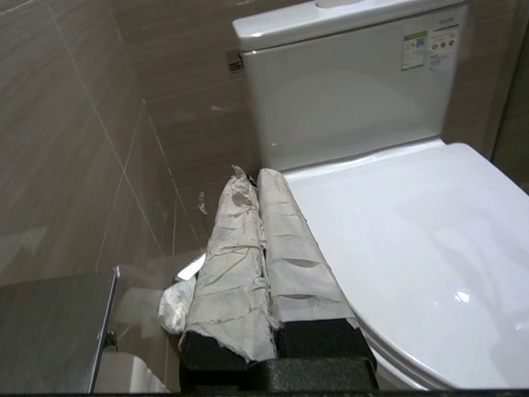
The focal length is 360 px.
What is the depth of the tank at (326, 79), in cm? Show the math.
True size ≈ 40.4 cm
Edges: (250, 97), (458, 51)
Size in the image = √((458 - 250)² + (97 - 51)²) = 213 px
Depth = focal length × true size / size in the image = 360 × 40.4 / 213 = 68.3 cm
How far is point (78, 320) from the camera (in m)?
0.270
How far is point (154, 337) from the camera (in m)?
0.666
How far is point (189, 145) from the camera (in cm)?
105.0
